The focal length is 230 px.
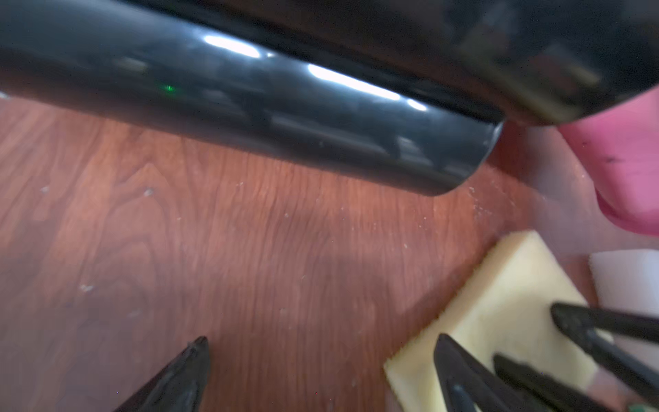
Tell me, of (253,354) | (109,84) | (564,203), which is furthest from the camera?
(564,203)

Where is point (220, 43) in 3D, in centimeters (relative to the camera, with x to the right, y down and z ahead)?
(-3.3, -5.1, 7.4)

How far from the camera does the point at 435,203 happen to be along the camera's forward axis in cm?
14.5

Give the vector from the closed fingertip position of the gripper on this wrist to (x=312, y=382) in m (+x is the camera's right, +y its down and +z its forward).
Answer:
(-0.006, 0.020, 0.008)

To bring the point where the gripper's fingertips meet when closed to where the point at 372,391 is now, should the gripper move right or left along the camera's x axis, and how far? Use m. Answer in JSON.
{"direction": "right", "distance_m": 0.023}

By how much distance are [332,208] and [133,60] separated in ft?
0.311

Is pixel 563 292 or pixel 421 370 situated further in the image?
pixel 563 292

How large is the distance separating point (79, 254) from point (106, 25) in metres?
0.081

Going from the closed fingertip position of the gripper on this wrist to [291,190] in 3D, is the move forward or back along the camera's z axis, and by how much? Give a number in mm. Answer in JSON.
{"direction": "forward", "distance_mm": 29}

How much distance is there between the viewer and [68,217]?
9.7 cm

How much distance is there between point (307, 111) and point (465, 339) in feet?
0.392

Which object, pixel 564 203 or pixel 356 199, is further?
pixel 564 203

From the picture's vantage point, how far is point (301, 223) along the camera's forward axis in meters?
0.121

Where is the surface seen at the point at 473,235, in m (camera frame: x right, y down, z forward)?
(0.095, 0.014, 0.147)

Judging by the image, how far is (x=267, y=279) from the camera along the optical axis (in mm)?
109

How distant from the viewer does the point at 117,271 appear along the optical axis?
0.316ft

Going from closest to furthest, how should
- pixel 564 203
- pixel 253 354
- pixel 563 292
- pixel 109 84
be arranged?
1. pixel 109 84
2. pixel 253 354
3. pixel 563 292
4. pixel 564 203

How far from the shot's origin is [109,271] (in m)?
0.096

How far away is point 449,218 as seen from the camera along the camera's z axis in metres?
0.145

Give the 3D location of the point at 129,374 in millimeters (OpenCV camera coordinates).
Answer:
(-75, 58, 89)

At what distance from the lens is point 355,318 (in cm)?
11.5

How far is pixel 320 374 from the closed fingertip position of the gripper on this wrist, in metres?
0.020

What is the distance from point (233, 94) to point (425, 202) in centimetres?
11.8

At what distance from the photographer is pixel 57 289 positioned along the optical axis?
90 millimetres

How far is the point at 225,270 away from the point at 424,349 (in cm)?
10.0

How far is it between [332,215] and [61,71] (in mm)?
113
